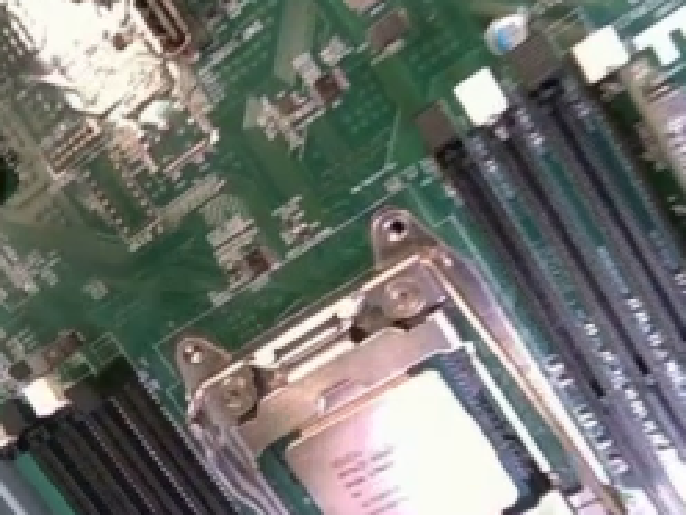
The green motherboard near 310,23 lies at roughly 16.6 cm from the camera.
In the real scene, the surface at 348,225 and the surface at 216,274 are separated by 3.3 cm, point to point.
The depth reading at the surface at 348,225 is 17.5 cm.
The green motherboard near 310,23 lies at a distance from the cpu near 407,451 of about 9.4 cm.
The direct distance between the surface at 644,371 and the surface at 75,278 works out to 13.0 cm.
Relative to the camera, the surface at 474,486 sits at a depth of 17.7 cm.
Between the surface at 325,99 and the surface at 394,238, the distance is 3.3 cm.
